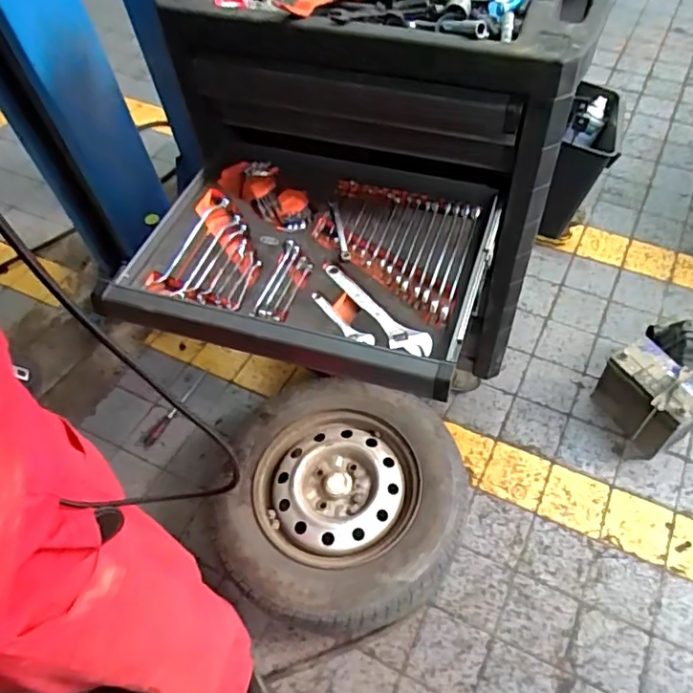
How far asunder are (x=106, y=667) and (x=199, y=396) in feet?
3.693

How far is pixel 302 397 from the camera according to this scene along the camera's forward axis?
1446 millimetres

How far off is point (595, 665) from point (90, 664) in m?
1.051

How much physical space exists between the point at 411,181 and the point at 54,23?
0.865 m

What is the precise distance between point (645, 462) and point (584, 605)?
414 mm

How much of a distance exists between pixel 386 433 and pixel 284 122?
732 millimetres

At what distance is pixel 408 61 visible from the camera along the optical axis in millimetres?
872

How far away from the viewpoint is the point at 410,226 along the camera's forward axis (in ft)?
3.182

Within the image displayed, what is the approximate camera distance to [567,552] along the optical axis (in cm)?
131.1

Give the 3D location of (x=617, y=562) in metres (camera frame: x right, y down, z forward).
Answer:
(0.645, 0.513, 1.284)

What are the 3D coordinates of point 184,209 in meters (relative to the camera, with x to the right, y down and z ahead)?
(-0.291, -0.248, 1.063)

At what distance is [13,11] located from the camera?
3.932 feet

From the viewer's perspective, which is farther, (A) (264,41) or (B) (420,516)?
(B) (420,516)

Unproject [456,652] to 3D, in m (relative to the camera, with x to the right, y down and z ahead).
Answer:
(0.246, 0.675, 1.210)

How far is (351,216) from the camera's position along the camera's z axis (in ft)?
3.325

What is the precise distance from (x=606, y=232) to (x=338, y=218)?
132.7 centimetres

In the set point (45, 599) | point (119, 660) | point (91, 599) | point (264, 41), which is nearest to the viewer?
point (45, 599)

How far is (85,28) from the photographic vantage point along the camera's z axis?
1.364 m

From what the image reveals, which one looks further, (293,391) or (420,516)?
(293,391)

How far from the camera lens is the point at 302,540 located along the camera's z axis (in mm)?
1246

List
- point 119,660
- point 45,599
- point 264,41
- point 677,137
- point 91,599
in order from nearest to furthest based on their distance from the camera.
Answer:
point 45,599 → point 91,599 → point 119,660 → point 264,41 → point 677,137

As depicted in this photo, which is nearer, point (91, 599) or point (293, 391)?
point (91, 599)

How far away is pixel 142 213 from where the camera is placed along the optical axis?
1.588m
